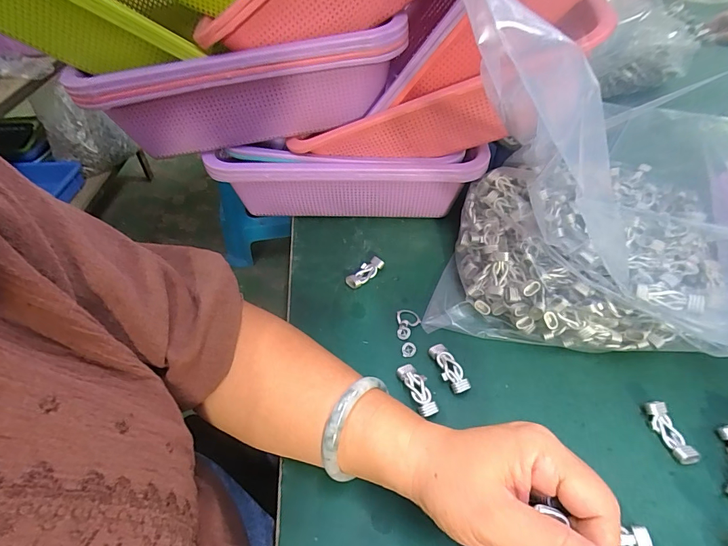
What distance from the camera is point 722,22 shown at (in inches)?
35.44

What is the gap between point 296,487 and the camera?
27.5 cm

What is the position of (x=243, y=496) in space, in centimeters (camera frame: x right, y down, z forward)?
(-11.7, 21.7, 38.1)

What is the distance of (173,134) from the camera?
370mm

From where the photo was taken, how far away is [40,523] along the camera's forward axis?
0.142 metres

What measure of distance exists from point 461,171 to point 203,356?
0.289 m

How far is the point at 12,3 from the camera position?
0.942 ft

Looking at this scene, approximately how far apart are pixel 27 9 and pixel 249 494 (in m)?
0.445

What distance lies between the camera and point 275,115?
375mm

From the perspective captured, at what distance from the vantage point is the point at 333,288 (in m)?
0.400

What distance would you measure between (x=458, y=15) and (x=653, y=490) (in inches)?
14.90

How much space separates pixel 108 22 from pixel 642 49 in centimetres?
81.7

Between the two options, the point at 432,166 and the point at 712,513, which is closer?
the point at 712,513

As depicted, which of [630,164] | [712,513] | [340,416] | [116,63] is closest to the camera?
[340,416]

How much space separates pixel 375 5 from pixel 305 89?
0.089 metres

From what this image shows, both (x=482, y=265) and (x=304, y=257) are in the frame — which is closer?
(x=482, y=265)

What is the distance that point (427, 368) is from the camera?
33.8cm

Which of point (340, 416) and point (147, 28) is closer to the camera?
point (340, 416)

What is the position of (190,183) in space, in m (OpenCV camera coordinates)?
(-0.766, -0.394, 1.734)

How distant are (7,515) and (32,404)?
0.037 m

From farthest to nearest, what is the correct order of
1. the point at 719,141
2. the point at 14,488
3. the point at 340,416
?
the point at 719,141
the point at 340,416
the point at 14,488

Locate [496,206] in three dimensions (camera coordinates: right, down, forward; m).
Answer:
(0.130, -0.065, 0.385)

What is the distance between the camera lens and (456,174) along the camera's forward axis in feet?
1.283
